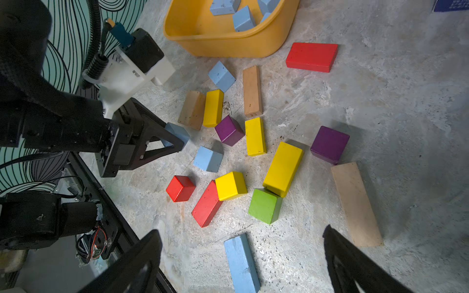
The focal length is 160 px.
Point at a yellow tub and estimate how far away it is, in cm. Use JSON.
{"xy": [197, 29], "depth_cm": 35.9}
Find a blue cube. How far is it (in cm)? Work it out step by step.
Pixel: (220, 75)
Opposite edges: (214, 83), (228, 71)
Apparent size = sqrt((228 - 214)**2 + (83 - 71)**2) = 18 px
Real size ~ 2.9 cm
Distance from the camera = focal length * real size / apparent size = 160 * 2.9 / 18 = 25.8 cm
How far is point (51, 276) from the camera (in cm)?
41.6
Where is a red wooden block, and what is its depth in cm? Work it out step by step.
Pixel: (310, 56)
Opposite edges: (288, 54), (334, 58)
Apparent size = sqrt((334 - 288)**2 + (58 - 54)**2) = 46 px
Real size ~ 6.0 cm
Distance from the camera = focal length * real size / apparent size = 160 * 6.0 / 46 = 20.9 cm
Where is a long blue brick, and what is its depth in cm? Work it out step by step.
Pixel: (245, 278)
Opposite edges: (229, 268), (253, 262)
Apparent size = sqrt((253 - 229)**2 + (268 - 262)**2) = 25 px
Real size ~ 3.2 cm
Distance from the camera = focal length * real size / apparent size = 160 * 3.2 / 25 = 20.5 cm
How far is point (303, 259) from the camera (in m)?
0.191
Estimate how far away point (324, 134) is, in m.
0.183
